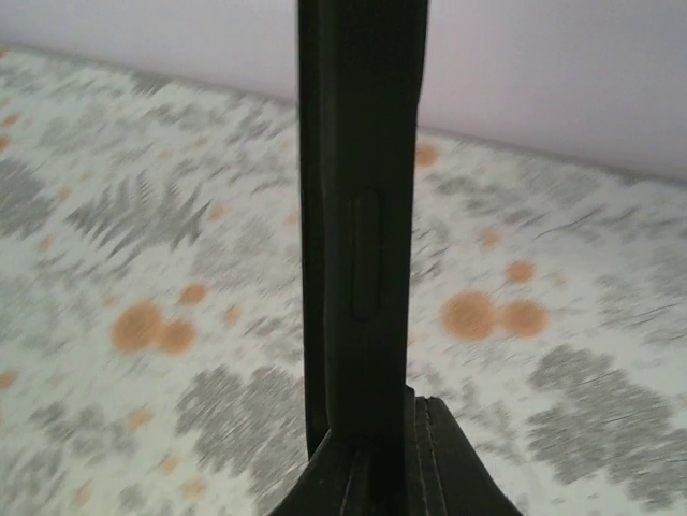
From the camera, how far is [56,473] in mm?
368

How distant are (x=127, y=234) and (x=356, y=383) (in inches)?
17.69

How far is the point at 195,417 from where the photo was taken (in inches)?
14.20

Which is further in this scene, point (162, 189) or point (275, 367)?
point (162, 189)

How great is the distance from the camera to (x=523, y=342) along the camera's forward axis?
324 mm

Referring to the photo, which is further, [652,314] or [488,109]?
[488,109]

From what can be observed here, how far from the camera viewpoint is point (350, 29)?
0.050 m

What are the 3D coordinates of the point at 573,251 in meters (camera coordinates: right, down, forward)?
(0.180, -0.005, 0.344)

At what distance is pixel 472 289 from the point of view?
1.152 ft

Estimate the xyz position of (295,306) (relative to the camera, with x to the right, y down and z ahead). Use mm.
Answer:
(-38, 40, 381)

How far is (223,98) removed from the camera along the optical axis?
517mm

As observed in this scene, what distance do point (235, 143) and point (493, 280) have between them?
29.3 centimetres

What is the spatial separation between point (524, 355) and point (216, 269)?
0.875ft

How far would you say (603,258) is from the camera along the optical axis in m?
0.336

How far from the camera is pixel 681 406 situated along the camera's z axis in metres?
0.280

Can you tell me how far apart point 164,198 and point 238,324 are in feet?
0.544

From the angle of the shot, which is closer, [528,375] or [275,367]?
[528,375]

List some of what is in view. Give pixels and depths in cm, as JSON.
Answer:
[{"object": "phone case", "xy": [359, 194], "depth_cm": 5.6}]
